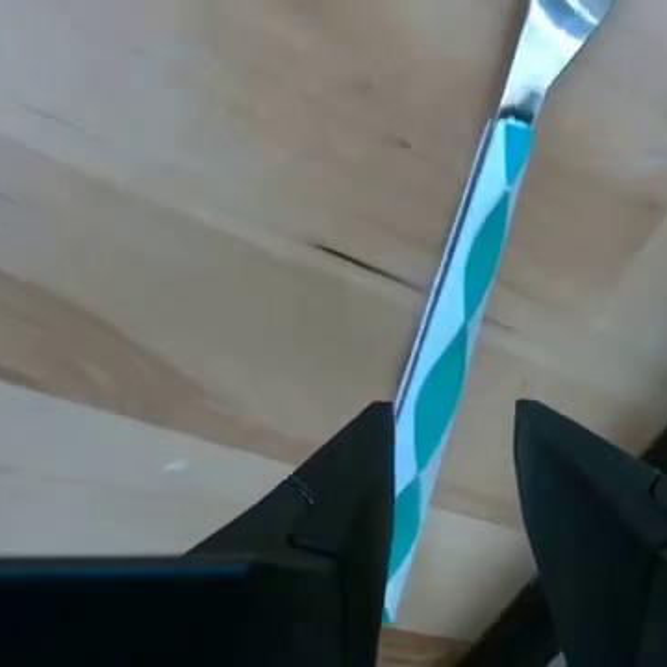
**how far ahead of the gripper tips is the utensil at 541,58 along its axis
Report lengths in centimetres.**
0.7cm

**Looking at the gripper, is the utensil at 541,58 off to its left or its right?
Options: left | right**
right

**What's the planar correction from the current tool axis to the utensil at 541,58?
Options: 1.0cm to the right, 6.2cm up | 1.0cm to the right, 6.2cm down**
1.0cm to the right, 6.2cm up

